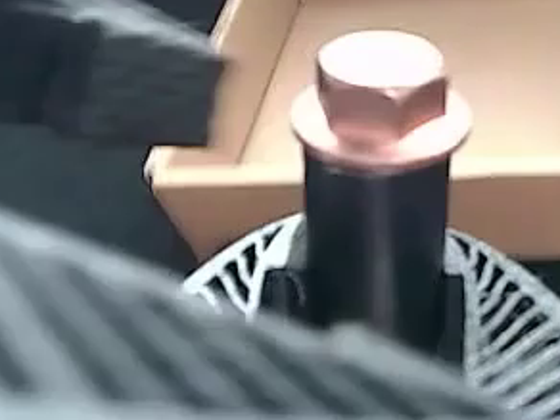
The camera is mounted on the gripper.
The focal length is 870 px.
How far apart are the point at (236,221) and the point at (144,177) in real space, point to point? 2.9 inches
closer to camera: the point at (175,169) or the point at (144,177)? the point at (175,169)
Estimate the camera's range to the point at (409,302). 4.5 inches
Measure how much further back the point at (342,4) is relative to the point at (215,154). 2.9 inches
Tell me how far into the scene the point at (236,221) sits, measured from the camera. 11.4 inches
